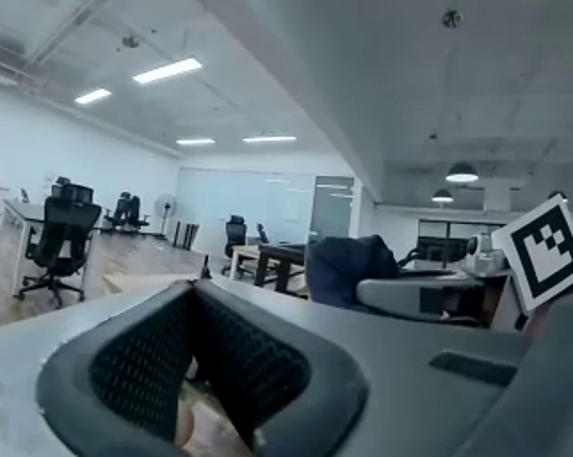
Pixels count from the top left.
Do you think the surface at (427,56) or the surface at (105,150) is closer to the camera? surface at (427,56)
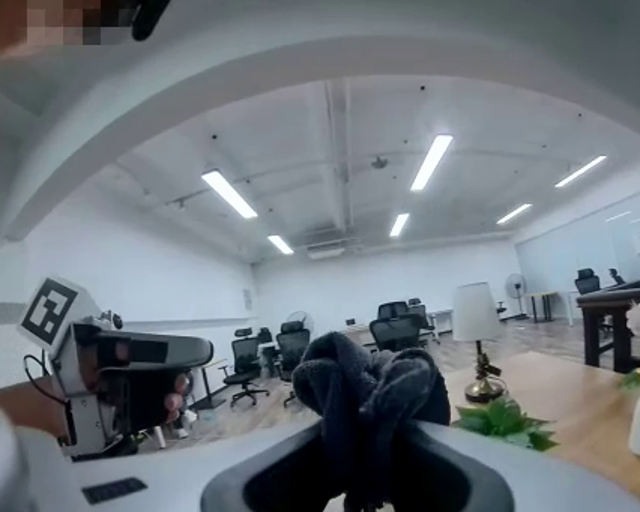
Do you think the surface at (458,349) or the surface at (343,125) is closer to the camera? surface at (343,125)
